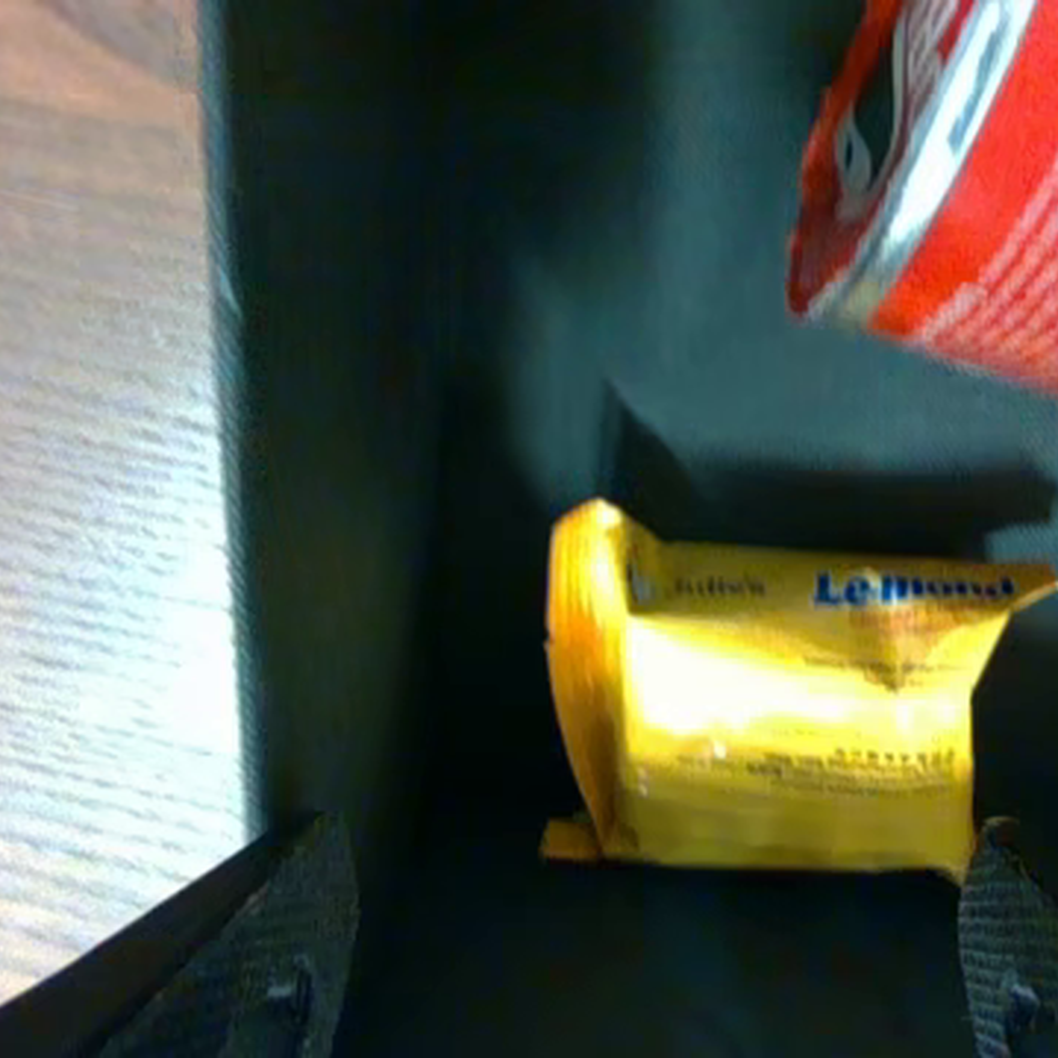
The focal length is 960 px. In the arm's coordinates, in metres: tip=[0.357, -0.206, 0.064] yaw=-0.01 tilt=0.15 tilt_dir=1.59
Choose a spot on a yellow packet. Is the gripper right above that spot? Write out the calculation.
Yellow packet: at (765, 671)
Going straight down, the gripper lands at: (646, 668)
Gap right in the image ~ 0.017 m
Gap up in the image ~ -0.001 m
Image right, in the arm's axes = (cos(yaw), sin(yaw)) = (cos(-0.01), sin(-0.01)) = (1.000, -0.010)
Image up, in the arm's axes = (-sin(yaw), cos(yaw)) = (0.010, 1.000)
Move = gap right * image right + gap up * image up = 0.017 * (1.000, -0.010) + (-0.001) * (0.010, 1.000) = (0.017, -0.001) m
Target = tip + move = (0.357, -0.206) + (0.017, -0.001) = (0.374, -0.207) m
Length of the move = sqrt(0.017**2 + (-0.001)**2) = 0.017 m
Lined up (within 0.02 m)? 0.017 < 0.02, so yes
